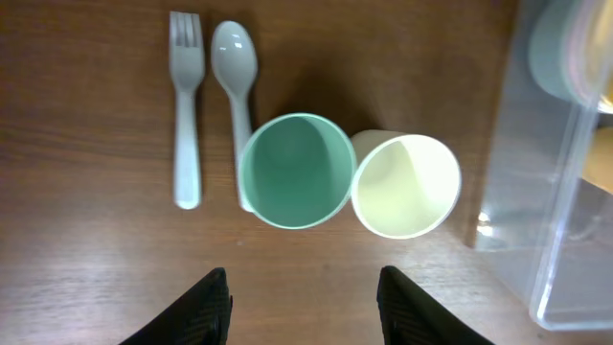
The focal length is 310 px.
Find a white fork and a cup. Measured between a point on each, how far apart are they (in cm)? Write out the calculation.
White fork: at (186, 58), depth ≈ 24.3 cm
Cup: at (407, 180), depth ≈ 25.9 cm
Difference across the image ≈ 20.3 cm
Depth difference = 25.9 − 24.3 = 1.6 cm
Total distance = √(difference across the image² + depth difference²) = √(20.3² + 1.6²) = 20.4 cm
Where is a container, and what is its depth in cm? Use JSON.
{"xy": [543, 241], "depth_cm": 23.3}
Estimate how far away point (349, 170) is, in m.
0.20
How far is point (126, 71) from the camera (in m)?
0.25
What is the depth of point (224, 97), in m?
0.26
